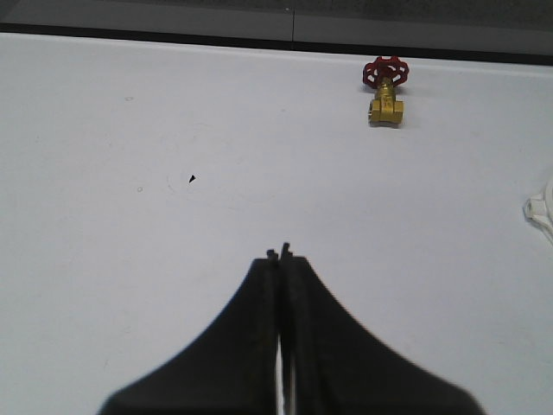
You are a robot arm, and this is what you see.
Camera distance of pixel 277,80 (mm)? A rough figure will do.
527
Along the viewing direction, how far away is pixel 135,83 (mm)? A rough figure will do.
523
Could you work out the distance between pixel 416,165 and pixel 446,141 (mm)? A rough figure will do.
52
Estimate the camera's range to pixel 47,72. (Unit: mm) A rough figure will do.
535
